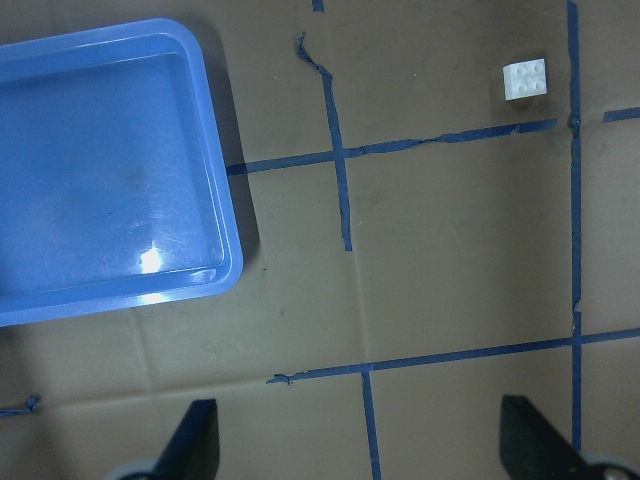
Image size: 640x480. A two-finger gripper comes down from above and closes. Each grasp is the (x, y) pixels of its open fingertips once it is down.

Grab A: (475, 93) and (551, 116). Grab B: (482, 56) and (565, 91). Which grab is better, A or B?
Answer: B

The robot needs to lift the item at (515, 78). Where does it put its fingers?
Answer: [[493, 85], [550, 75]]

